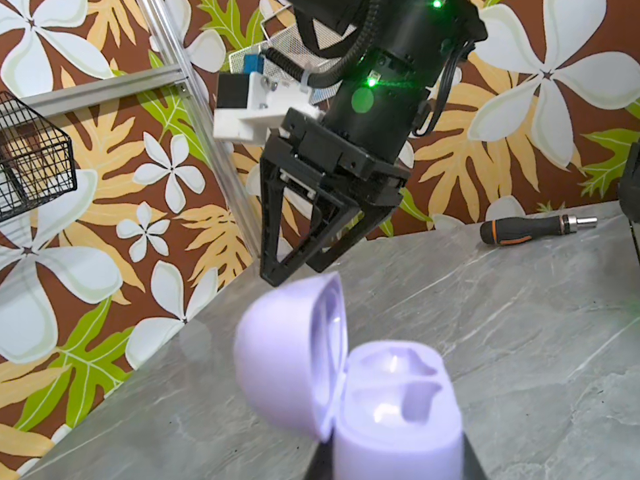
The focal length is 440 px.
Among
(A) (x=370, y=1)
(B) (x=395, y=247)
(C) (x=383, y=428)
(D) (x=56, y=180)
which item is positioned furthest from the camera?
(B) (x=395, y=247)

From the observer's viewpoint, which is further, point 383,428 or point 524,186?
point 524,186

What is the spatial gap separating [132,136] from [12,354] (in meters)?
0.361

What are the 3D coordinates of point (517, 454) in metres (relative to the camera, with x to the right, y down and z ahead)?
(0.156, 0.157, 0.340)

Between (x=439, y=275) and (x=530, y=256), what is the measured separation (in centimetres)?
12.6

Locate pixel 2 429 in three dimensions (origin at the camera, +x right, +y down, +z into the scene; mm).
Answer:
(-391, 220, 653)

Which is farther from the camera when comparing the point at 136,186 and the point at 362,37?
the point at 136,186

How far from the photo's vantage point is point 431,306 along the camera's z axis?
560mm

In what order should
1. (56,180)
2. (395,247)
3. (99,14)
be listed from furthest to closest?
(99,14) → (395,247) → (56,180)

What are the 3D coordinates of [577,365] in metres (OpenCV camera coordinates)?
(0.236, 0.108, 0.383)

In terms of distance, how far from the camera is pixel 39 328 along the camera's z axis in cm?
69.6

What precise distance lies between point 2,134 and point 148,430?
1.358ft

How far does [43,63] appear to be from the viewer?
2.400 feet

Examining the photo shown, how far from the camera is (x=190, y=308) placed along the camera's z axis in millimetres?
895

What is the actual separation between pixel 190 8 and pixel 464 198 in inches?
24.15

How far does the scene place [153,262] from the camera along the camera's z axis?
33.20 inches

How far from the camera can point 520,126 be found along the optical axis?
65.0cm

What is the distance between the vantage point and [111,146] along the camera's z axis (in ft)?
2.646

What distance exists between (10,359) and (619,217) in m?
0.829

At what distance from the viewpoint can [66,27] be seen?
2.507 feet

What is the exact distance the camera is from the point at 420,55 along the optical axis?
0.817 feet

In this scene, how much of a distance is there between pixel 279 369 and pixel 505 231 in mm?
587
